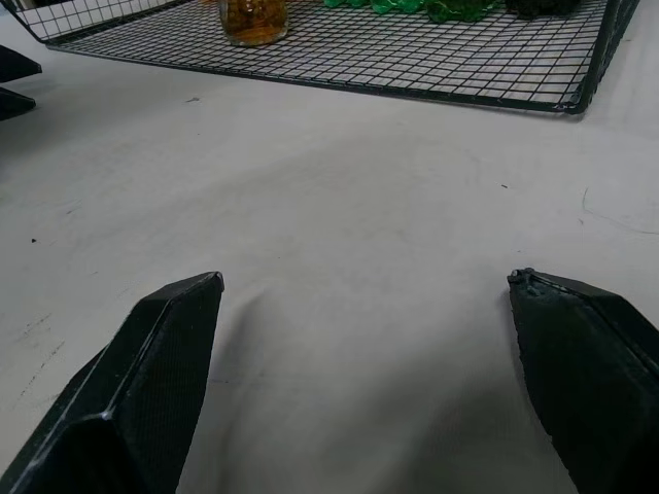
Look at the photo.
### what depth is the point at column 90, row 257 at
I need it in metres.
around 0.151 m

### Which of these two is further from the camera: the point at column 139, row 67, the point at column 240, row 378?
the point at column 139, row 67

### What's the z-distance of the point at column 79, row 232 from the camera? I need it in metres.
around 0.165 m

